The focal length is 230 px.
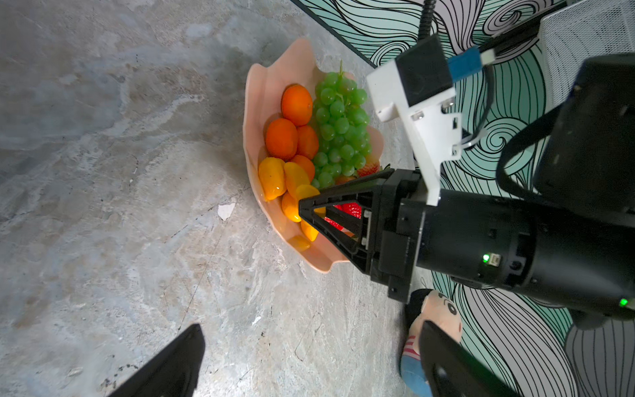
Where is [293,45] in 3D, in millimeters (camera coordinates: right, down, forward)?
(-26, -152, 243)

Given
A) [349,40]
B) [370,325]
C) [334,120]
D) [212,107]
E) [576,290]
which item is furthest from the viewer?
[349,40]

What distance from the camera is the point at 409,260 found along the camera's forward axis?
0.133m

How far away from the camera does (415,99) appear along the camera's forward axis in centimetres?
14.2

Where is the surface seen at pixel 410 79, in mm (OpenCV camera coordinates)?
(57, -68, 141)

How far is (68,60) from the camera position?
163 mm

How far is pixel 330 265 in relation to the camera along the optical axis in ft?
0.791

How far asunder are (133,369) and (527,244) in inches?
10.69

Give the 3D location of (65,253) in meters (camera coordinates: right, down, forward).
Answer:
(-0.168, 0.034, 0.146)

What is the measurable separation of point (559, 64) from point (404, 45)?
29.6 centimetres

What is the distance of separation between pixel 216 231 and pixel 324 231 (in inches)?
4.30

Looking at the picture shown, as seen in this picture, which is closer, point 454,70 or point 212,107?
point 454,70

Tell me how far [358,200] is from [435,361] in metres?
0.099

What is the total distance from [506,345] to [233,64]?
0.811m

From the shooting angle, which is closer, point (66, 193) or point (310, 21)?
point (66, 193)

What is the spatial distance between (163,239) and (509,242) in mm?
246

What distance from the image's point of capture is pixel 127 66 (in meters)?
0.189

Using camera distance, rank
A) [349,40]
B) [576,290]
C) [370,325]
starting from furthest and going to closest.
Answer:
[349,40] > [370,325] > [576,290]

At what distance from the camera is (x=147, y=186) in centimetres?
18.5

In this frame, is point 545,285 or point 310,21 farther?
point 310,21

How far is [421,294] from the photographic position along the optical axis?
1.479ft

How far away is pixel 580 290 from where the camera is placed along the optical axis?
121mm

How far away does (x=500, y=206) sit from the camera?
14.0cm
